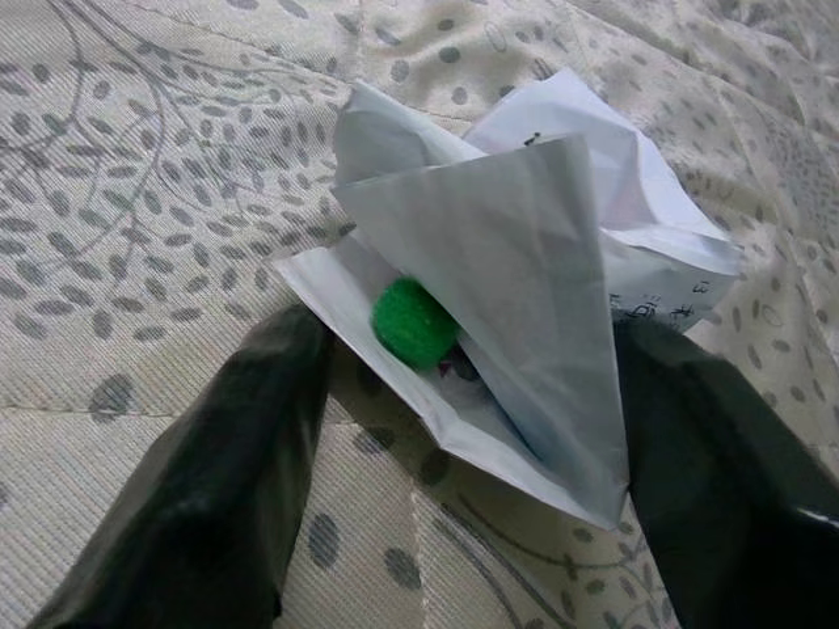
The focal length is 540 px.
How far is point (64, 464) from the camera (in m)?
0.076
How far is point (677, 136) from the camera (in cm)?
20.4
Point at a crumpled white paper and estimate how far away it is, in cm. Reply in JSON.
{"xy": [523, 261], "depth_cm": 8.1}
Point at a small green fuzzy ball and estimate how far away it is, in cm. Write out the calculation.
Position in the image: (413, 320)
Endpoints: (381, 295), (444, 358)
Apparent size = √((444 − 381)² + (358 − 295)²) = 89 px
Actual size ≈ 1.7 cm
Distance = focal length × actual size ÷ apparent size = 540 × 1.7 ÷ 89 = 10.3 cm
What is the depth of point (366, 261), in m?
0.113
